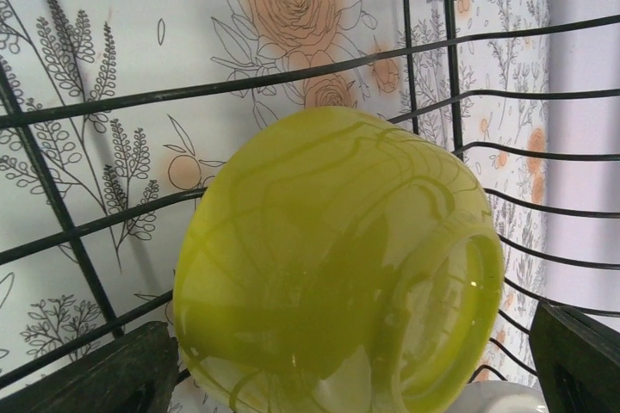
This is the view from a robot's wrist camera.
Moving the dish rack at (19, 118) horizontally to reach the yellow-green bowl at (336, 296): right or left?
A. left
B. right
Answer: B
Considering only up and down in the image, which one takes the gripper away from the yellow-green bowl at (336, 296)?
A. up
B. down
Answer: B
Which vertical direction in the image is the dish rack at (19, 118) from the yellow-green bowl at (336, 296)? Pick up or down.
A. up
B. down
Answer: A
